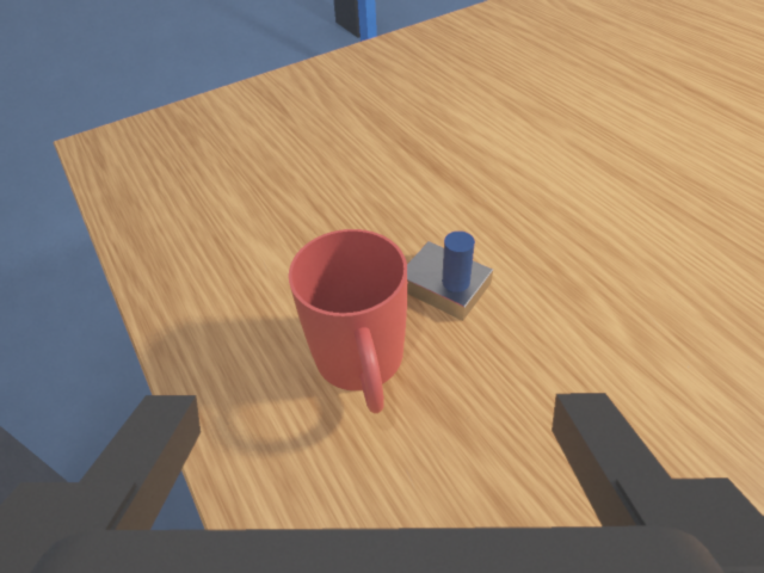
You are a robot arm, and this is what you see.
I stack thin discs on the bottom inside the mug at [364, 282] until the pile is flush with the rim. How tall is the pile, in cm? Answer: 9
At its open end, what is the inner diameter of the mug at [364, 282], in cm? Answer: 7
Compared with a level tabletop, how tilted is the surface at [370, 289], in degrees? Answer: 87
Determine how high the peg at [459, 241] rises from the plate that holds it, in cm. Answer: 4
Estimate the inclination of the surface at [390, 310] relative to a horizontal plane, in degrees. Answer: 89
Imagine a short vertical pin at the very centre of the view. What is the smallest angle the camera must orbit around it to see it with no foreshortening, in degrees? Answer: 49
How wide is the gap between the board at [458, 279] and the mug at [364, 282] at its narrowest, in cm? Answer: 3
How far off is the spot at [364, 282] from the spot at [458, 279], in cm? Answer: 7
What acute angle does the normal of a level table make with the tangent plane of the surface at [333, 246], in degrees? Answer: 1
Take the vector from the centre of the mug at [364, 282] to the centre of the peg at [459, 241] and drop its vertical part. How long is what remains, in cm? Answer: 9
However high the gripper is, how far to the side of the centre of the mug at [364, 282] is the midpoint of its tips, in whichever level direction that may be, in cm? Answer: 16
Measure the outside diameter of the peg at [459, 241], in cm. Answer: 2
